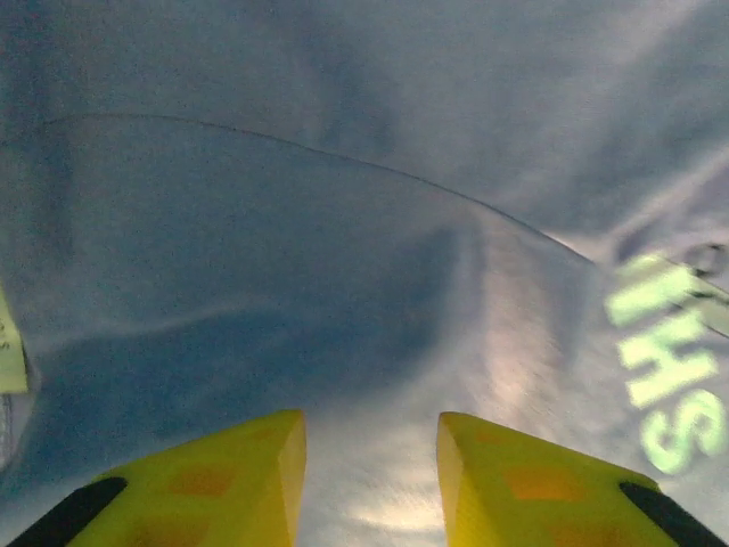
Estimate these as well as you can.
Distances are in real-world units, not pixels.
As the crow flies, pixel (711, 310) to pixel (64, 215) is 207 mm.
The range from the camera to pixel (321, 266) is 129 mm.
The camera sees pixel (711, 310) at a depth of 155 mm.
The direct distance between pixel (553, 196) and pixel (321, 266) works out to 74 mm.
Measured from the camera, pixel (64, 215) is 115 mm away.
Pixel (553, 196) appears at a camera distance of 136 mm.
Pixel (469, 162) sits 130 mm from the camera.
